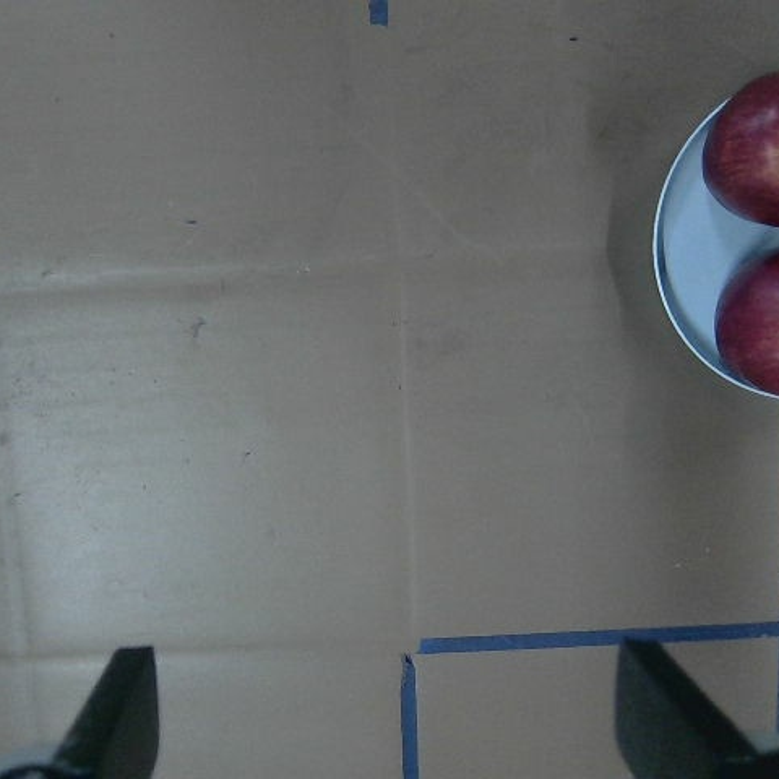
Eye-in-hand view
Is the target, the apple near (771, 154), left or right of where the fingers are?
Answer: Right
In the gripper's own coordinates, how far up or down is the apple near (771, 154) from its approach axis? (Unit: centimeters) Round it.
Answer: Up 15 cm
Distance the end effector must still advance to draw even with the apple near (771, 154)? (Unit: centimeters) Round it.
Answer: 22 cm
